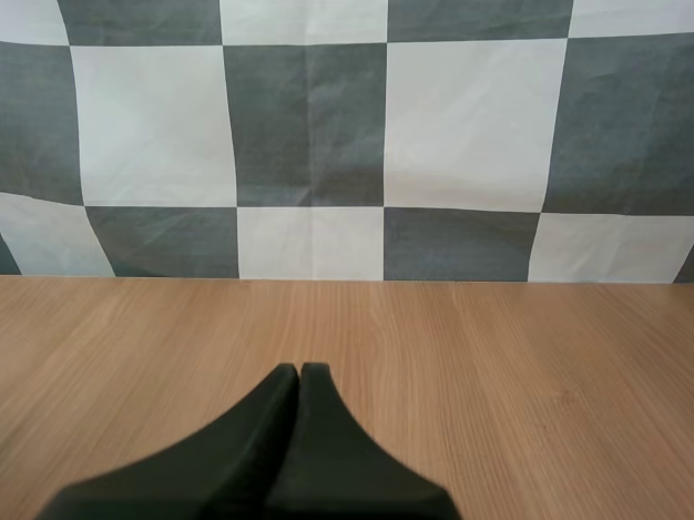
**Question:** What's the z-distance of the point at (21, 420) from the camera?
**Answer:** 29.4 centimeters, roughly.

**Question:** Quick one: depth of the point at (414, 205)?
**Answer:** I'd say 44.4 centimeters.

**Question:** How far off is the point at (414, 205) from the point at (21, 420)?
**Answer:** Estimated: 36.9 centimeters.

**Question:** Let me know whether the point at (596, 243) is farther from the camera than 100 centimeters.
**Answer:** No.

